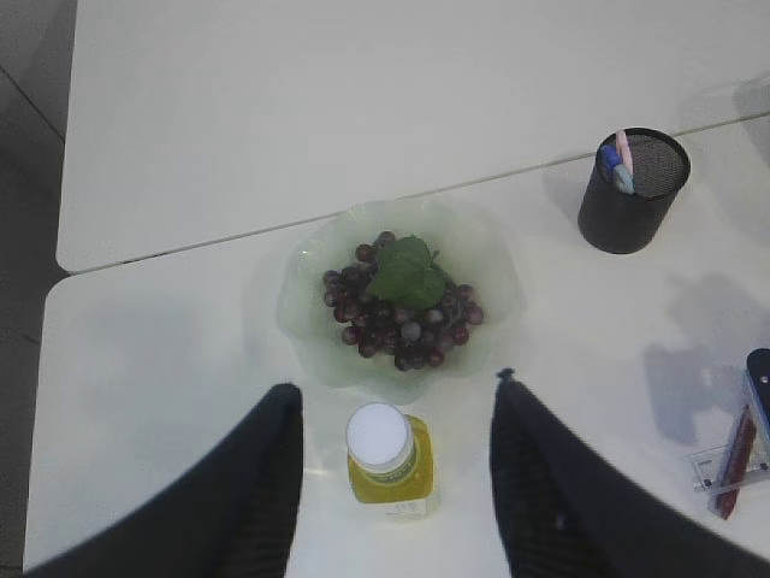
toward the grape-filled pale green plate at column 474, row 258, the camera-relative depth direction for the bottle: farther
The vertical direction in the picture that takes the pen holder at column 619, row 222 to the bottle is down.
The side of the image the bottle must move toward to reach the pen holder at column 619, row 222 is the right.
